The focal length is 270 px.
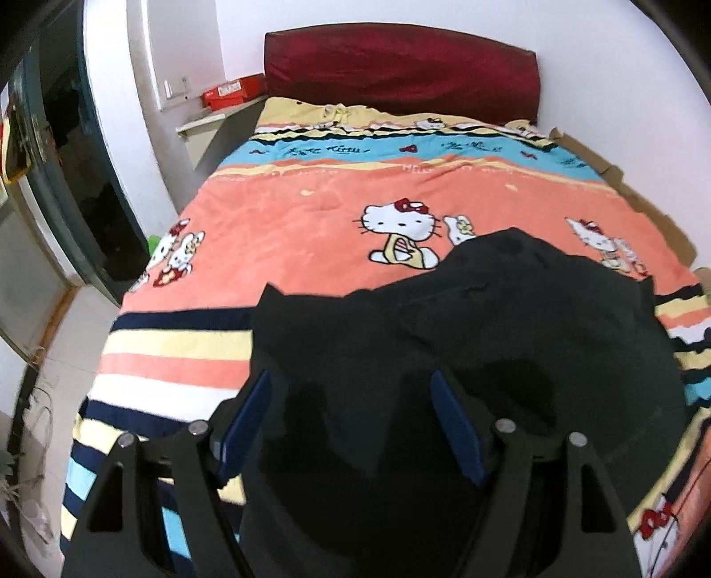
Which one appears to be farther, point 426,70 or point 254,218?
point 426,70

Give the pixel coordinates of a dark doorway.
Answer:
(67,178)

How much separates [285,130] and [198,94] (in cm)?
52.0

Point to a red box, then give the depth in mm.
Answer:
(231,94), 889 mm

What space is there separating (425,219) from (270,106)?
3.527ft

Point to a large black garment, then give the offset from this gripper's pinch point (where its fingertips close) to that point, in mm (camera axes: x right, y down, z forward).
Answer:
(489, 338), offset (86, -10, 25)

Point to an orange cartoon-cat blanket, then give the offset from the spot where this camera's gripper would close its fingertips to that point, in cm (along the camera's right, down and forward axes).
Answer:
(311, 214), offset (-7.8, -19.5, 36.4)

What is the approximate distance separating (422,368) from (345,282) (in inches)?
8.62

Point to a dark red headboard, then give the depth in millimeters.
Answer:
(400, 71), 940 millimeters

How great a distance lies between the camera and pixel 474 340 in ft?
0.521

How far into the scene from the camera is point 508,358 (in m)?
0.142

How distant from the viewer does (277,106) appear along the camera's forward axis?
1017mm

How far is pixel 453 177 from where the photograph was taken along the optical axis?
634 mm

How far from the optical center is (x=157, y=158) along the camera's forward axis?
73.6 centimetres

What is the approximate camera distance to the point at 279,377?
162 millimetres

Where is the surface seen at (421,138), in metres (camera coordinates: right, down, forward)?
(0.250, -0.584, 0.849)

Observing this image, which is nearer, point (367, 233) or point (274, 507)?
point (274, 507)

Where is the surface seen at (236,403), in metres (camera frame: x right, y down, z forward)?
(-0.040, 0.036, 0.084)

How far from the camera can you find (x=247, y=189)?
608 mm

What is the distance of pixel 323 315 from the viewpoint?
0.623 ft

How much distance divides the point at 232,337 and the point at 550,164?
46.77 inches

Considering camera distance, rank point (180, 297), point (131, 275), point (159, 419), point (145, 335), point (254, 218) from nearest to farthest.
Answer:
point (159, 419) < point (145, 335) < point (180, 297) < point (254, 218) < point (131, 275)
